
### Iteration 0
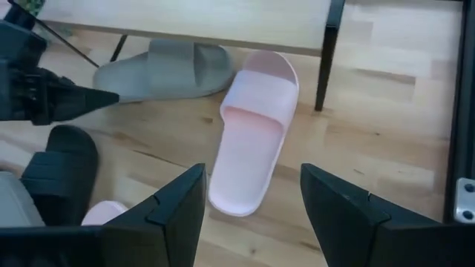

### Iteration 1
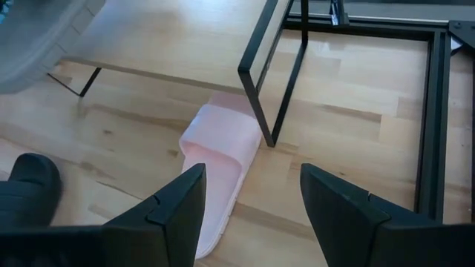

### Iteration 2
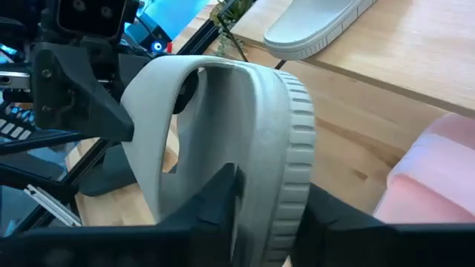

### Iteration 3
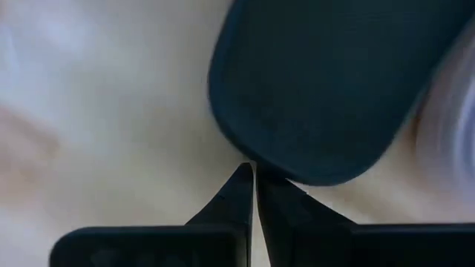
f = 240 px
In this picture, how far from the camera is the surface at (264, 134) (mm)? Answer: ~110 mm
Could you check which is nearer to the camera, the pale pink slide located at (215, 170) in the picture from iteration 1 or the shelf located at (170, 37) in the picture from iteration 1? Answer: The shelf
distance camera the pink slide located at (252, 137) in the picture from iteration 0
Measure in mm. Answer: ~344 mm
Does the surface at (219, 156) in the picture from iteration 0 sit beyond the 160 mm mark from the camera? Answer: Yes
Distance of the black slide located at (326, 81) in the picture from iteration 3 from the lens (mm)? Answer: ~109 mm
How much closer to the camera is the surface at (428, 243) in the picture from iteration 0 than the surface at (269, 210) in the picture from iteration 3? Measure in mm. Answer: 36 mm
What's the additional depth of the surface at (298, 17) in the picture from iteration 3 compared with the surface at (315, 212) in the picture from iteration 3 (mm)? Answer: ~42 mm
